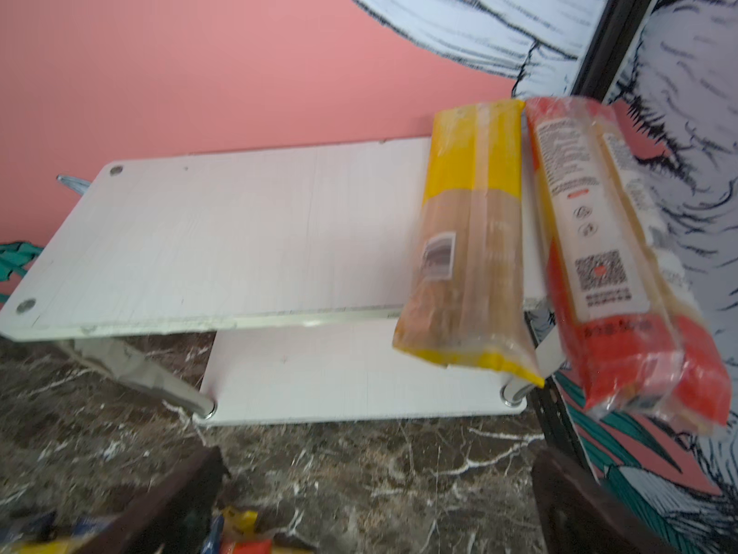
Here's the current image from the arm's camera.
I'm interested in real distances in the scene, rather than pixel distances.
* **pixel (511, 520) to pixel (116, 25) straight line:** 0.744m
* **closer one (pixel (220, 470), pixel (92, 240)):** pixel (220, 470)
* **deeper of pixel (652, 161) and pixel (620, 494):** pixel (620, 494)
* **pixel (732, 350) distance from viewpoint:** 0.271m
